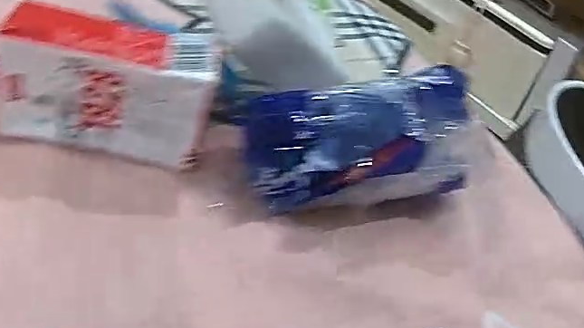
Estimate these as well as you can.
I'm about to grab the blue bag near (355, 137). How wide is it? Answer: 1.9 in
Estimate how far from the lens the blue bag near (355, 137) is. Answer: 8.0 in
